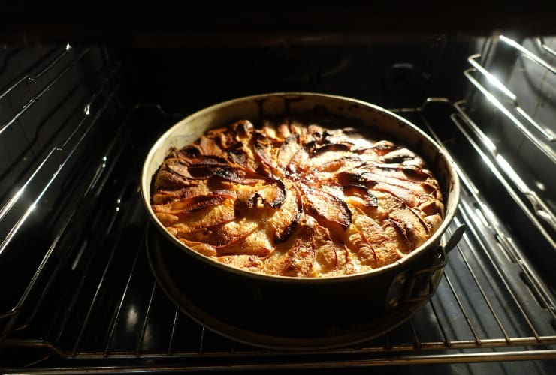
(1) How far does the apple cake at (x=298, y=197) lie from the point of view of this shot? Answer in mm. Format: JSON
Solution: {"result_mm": 468}
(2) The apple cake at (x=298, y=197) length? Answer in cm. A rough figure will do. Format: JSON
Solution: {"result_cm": 25}
